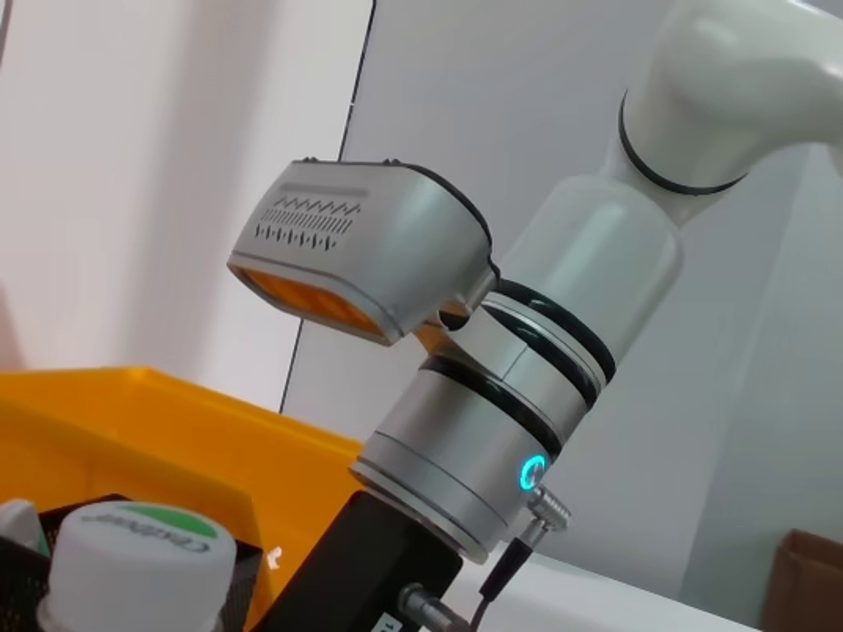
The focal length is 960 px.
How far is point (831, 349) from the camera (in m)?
2.630
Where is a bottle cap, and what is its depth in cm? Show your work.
Pixel: (142, 573)
Endpoints: (54, 561), (225, 595)
Size in the image = sqrt((225 - 54)^2 + (595 - 561)^2) = 174 px
Real size: about 3.1 cm
Distance from the camera = focal length * real size / size in the image = 960 * 3.1 / 174 = 17.1 cm
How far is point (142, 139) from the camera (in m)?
0.610
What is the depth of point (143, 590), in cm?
17.3
